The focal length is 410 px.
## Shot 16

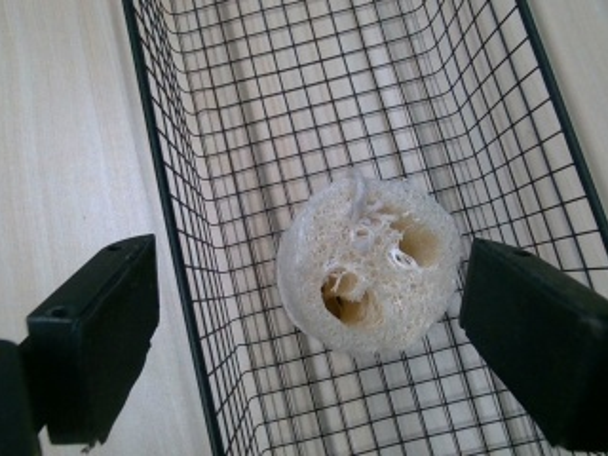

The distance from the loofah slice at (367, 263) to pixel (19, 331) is 196 mm.
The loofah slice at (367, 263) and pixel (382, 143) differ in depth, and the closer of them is the loofah slice at (367, 263).
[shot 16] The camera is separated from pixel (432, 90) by 237 mm.
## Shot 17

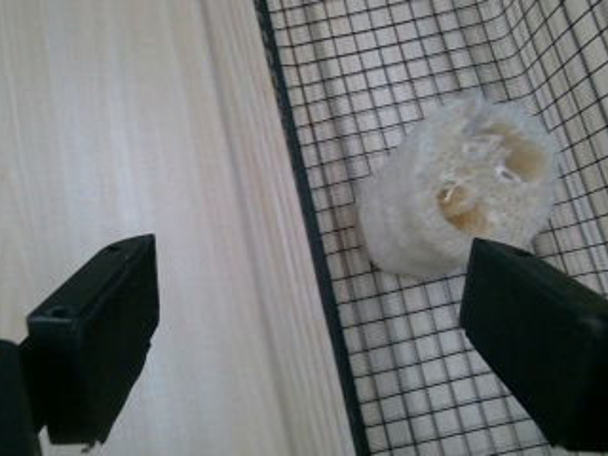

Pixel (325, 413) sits 221 mm from the camera.
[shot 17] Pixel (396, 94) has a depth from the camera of 250 mm.
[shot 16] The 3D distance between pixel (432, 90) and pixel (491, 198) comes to 68 mm.
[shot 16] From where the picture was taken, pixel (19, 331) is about 213 mm away.
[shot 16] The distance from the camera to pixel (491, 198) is 227 mm.
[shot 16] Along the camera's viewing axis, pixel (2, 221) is 221 mm out.
